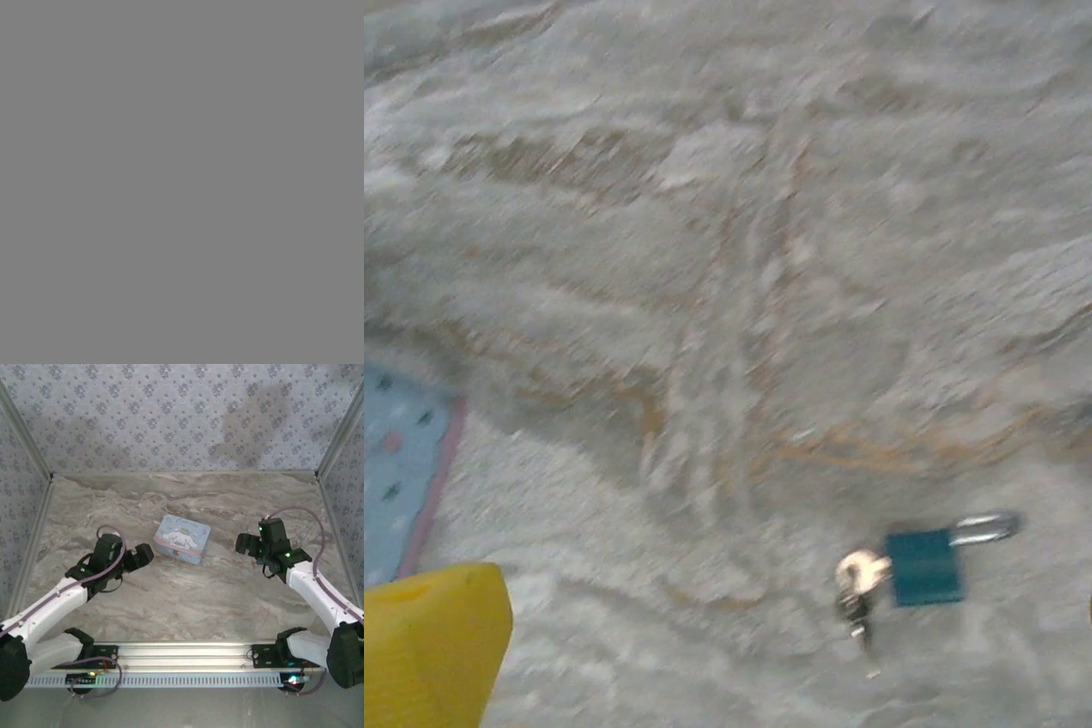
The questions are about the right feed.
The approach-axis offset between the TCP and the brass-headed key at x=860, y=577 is 91 millimeters.
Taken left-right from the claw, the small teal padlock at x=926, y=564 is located 43 millimeters right.
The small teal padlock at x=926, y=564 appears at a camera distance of 203 millimeters.
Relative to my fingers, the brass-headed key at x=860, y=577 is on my right.
